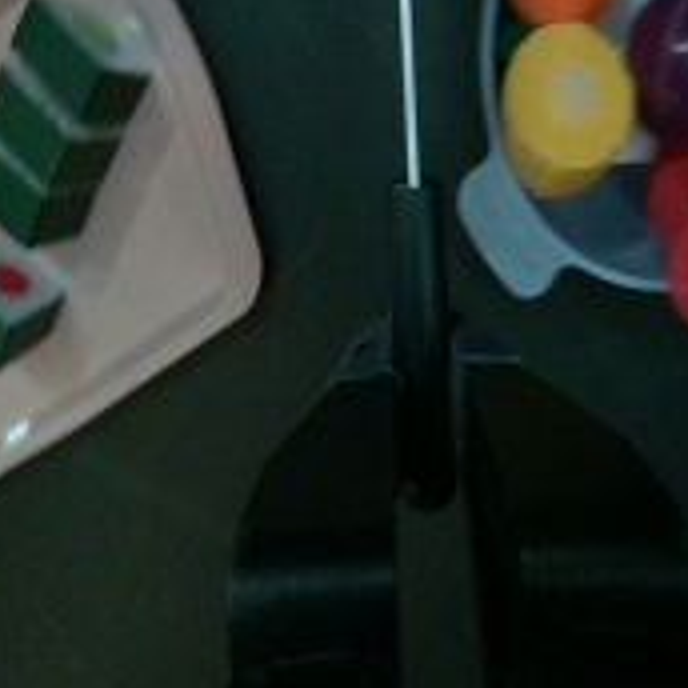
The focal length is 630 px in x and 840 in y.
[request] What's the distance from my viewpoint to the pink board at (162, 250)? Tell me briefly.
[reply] Looks like 10.9 in.
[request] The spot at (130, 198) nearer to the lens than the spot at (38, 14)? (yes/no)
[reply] no
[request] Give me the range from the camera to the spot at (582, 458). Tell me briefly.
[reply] Approximately 3.2 in.
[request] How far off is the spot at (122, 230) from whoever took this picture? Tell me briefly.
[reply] Roughly 11.0 in from the viewpoint.
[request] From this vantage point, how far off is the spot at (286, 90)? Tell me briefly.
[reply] The camera is 9.9 in from the spot at (286, 90).
